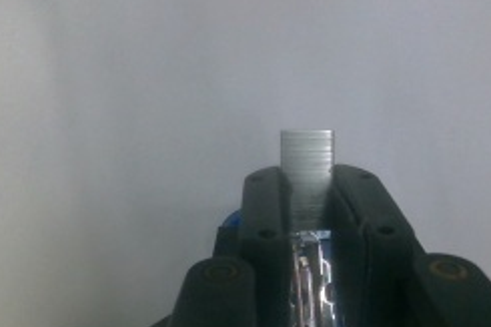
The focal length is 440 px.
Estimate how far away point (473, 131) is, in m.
0.184
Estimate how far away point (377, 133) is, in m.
0.183
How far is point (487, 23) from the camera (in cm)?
18.3
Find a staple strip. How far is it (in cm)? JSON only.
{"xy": [305, 165], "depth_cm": 10.3}
